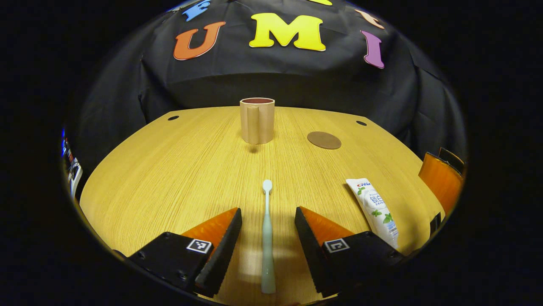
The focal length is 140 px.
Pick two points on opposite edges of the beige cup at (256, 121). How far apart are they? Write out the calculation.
Actual size ≈ 6.8 cm
Edge pixels: (240, 121), (273, 121)
Size in pixels = 273 − 240 = 33 px
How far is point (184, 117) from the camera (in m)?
0.43
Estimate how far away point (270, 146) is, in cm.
28.2
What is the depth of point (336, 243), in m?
0.07
